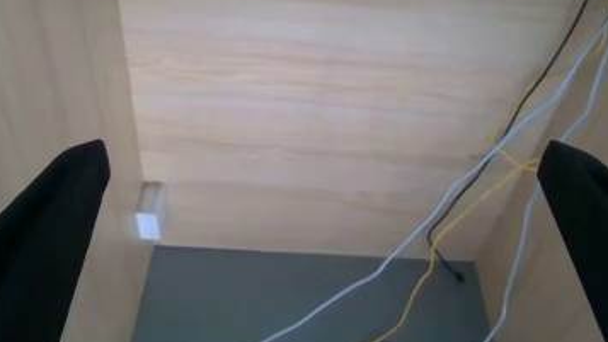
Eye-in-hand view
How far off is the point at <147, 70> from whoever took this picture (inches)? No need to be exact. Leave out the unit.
35
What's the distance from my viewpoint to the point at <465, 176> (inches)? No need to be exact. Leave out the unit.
42
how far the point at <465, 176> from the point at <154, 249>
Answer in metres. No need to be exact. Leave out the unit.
0.64
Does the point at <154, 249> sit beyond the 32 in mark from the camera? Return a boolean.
True
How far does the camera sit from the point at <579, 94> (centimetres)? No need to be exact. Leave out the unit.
90
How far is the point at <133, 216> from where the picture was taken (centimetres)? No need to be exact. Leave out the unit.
99
